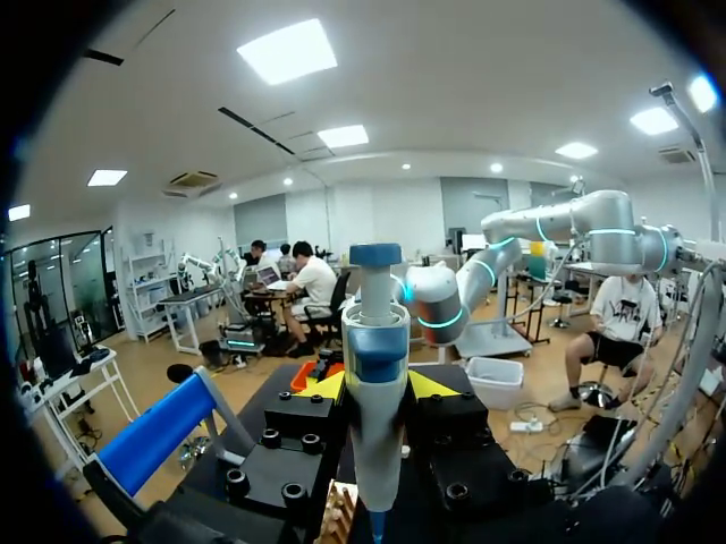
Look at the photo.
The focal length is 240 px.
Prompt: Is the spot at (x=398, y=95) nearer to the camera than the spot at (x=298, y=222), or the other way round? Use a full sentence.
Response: Between the spot at (x=398, y=95) and the spot at (x=298, y=222), the nearer to the camera turns out to be the spot at (x=398, y=95).

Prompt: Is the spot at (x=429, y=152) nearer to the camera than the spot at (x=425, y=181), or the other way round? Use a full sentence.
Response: Between the spot at (x=429, y=152) and the spot at (x=425, y=181), the nearer to the camera turns out to be the spot at (x=429, y=152).

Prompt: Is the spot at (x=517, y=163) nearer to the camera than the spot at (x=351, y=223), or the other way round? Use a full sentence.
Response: Between the spot at (x=517, y=163) and the spot at (x=351, y=223), the nearer to the camera turns out to be the spot at (x=517, y=163).

